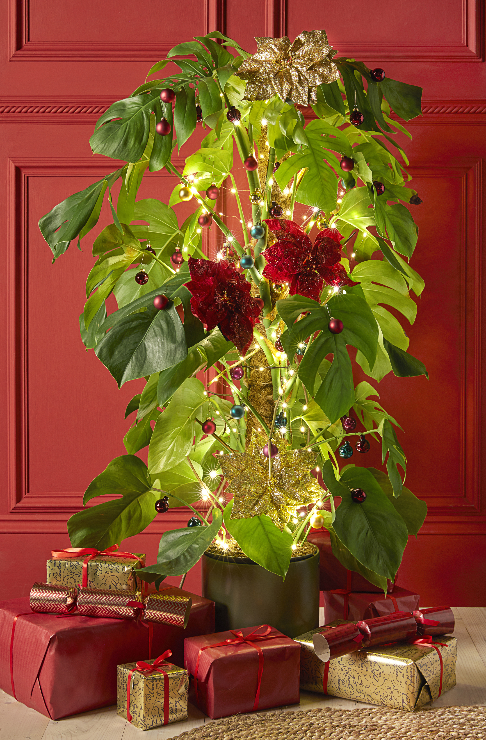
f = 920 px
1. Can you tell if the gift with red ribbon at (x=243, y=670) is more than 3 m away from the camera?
no
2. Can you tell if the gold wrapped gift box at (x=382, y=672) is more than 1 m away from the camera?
yes
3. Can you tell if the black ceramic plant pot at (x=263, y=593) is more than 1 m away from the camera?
yes
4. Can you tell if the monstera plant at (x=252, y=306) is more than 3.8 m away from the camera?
no
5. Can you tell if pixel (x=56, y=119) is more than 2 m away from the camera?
yes
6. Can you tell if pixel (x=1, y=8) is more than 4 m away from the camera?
no
